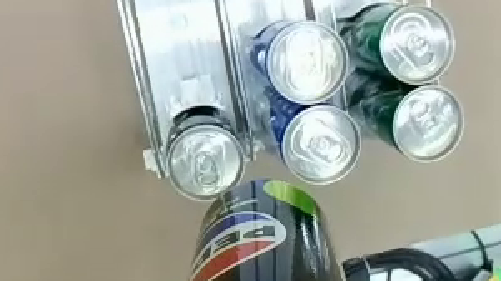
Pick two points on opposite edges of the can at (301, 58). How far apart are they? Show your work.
Real size ≈ 5.1 cm
Endpoints: (273, 87), (330, 30)
Size in pixels = √((330 - 273)² + (87 - 30)²) = 81 px
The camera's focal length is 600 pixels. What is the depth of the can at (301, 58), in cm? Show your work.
Depth = focal length × real size / size in pixels = 600 × 5.1 / 81 = 37.8 cm
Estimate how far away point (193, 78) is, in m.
0.499
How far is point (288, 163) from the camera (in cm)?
38.3
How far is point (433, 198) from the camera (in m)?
0.554
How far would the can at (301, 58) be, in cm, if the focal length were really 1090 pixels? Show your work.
Depth = focal length × real size / size in pixels = 1090 × 5.1 / 81 = 68.6 cm
